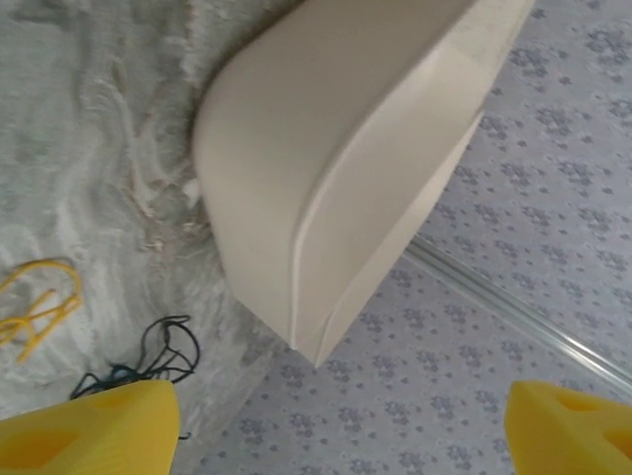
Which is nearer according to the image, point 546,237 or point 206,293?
point 206,293

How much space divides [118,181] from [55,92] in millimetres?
55

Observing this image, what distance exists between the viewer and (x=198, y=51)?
196 mm

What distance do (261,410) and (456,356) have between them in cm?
38.2

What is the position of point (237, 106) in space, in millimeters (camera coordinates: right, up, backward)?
(-34, 56, -197)

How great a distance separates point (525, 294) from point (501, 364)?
0.144 metres

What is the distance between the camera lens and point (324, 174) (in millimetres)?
180

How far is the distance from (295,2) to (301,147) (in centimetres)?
9.8

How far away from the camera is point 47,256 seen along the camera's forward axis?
7.44 inches

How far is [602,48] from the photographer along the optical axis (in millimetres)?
477

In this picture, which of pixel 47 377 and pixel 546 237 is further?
pixel 546 237

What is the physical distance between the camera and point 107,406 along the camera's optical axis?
0.080 m

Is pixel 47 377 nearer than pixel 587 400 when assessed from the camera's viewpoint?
No

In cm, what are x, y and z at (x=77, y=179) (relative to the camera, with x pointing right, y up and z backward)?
(-9.2, 2.3, -17.9)

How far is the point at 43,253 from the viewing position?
7.36 inches

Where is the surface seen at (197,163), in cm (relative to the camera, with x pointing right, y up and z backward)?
(-5.6, 3.5, -21.8)

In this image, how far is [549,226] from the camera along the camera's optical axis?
2.332 ft

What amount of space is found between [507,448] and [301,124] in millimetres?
829

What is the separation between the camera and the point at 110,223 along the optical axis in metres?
0.212

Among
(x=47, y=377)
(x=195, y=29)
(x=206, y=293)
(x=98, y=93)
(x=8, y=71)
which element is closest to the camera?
(x=8, y=71)

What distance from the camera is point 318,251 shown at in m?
0.428

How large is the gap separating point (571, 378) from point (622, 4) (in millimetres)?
694

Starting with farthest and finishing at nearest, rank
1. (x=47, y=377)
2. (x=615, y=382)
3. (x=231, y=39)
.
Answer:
1. (x=615, y=382)
2. (x=47, y=377)
3. (x=231, y=39)
